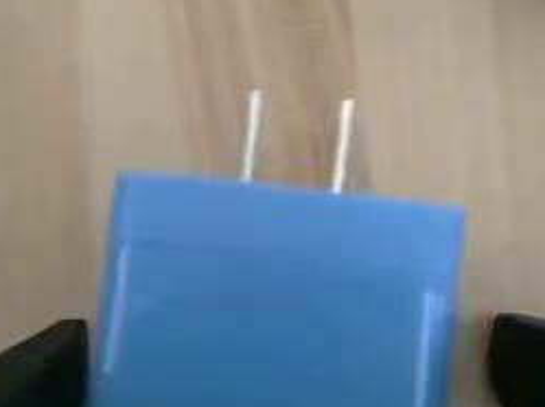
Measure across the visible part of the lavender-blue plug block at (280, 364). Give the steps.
Real size ≈ 4.3 cm
Opposite edges: (92, 342), (448, 385)
Apparent size = √((448 - 92)² + (385 - 342)²) = 359 px
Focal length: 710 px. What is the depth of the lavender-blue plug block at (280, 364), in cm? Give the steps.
Depth = focal length × real size / apparent size = 710 × 4.3 / 359 = 8.5 cm
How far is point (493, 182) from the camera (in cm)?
11.0
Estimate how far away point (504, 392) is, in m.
0.104
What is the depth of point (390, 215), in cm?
8.6
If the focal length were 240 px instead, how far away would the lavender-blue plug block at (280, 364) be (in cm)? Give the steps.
Depth = focal length × real size / apparent size = 240 × 4.3 / 359 = 2.9 cm
